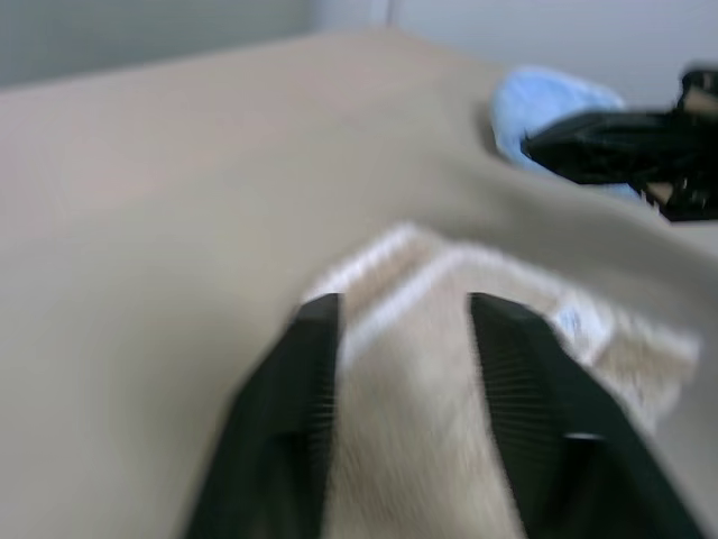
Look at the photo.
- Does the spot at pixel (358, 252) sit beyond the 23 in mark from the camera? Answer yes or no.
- no
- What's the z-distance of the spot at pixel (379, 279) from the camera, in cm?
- 24.7 cm
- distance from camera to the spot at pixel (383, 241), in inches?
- 10.7 in
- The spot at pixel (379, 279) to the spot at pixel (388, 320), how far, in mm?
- 30 mm
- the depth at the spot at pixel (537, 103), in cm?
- 38.1 cm
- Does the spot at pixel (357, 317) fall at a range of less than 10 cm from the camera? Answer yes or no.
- no
